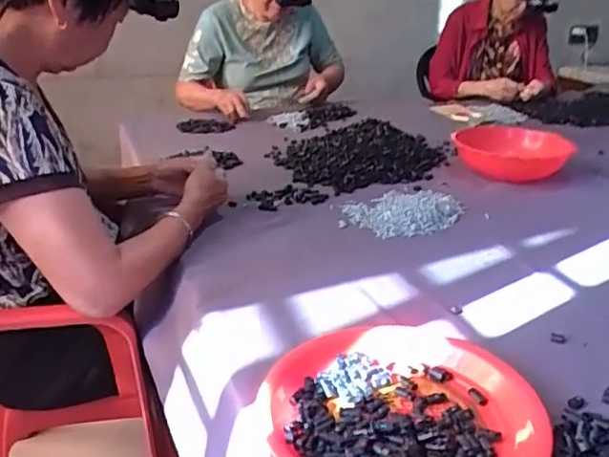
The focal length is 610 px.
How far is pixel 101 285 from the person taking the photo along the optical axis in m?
0.822

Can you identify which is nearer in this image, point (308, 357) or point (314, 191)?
point (308, 357)

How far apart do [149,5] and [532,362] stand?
0.808m

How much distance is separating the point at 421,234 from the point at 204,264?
14.16 inches

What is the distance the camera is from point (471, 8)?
2187 millimetres

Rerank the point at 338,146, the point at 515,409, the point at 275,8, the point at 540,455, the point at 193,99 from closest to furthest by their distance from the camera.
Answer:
the point at 540,455, the point at 515,409, the point at 338,146, the point at 275,8, the point at 193,99

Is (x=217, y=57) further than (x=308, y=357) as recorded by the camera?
Yes

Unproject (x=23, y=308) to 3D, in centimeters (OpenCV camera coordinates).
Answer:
(-38.8, 11.0, 84.4)

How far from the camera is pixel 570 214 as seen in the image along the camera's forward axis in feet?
3.501

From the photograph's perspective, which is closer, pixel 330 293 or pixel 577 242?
pixel 330 293

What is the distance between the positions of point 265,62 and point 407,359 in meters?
1.513

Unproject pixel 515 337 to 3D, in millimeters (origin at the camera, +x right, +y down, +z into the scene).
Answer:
(251, 130, 725)

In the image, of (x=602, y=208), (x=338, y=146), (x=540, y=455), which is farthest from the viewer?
(x=338, y=146)

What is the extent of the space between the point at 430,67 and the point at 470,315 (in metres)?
1.728

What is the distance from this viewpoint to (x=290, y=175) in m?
1.306

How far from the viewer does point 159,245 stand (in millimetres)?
886

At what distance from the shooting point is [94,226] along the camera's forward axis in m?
0.805

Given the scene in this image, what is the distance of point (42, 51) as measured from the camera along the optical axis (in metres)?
0.922

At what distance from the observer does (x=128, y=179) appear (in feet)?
3.829

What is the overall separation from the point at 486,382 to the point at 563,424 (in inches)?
3.24

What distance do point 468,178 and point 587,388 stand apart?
0.683 meters

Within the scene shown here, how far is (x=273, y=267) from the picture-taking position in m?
0.903

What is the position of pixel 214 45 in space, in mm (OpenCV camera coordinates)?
(-280, -568, 1900)
